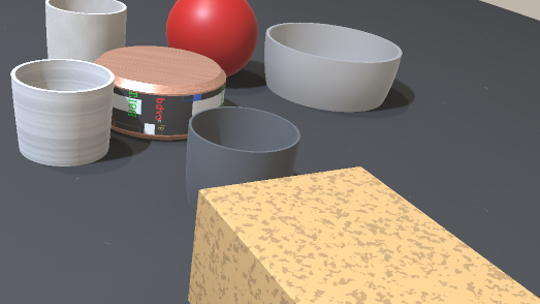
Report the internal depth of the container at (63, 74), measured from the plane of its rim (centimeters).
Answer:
4.0
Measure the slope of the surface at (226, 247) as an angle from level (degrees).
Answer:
90
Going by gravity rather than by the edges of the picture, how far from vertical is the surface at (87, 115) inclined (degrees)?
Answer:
3
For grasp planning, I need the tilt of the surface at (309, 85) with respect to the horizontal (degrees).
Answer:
81
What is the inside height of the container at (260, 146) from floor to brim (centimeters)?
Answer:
3.9
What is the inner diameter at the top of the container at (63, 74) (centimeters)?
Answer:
5.0
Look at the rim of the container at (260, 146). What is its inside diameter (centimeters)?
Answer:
5.2
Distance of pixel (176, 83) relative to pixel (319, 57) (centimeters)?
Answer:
11.9
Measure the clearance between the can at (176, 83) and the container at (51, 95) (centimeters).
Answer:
0.7
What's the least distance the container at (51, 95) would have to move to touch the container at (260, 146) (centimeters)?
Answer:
5.3
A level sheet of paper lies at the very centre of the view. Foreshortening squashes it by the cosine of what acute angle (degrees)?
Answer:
65
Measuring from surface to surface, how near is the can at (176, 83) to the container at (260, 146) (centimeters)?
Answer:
4.5
